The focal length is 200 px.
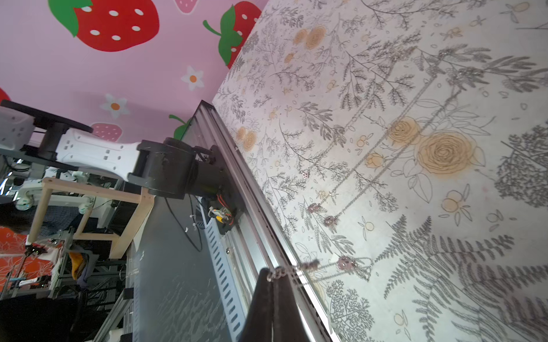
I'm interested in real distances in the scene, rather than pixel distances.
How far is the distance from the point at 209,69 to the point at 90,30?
0.26 metres

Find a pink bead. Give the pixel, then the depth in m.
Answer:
(346,263), 0.211 m

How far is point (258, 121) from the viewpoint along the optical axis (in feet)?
1.26

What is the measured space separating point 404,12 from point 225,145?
36.5 cm

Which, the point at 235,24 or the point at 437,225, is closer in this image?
the point at 437,225

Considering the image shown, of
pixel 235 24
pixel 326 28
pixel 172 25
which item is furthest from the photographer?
pixel 235 24

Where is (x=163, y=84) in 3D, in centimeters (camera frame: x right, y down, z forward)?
(-30.7, -22.2, 53.6)

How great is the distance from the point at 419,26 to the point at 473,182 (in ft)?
0.56

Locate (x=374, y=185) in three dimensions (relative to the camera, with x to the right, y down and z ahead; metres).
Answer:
(0.107, 0.014, 0.212)

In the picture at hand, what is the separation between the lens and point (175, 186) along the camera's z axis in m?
0.31

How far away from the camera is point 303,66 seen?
13.19 inches

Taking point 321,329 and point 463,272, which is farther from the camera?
point 321,329

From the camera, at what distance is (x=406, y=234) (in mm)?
183

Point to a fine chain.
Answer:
(310, 265)

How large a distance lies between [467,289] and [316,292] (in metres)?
0.13

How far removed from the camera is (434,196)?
6.92 inches

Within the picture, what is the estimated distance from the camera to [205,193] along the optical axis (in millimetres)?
376

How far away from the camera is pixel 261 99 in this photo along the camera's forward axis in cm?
39.5

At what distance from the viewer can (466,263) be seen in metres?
0.15
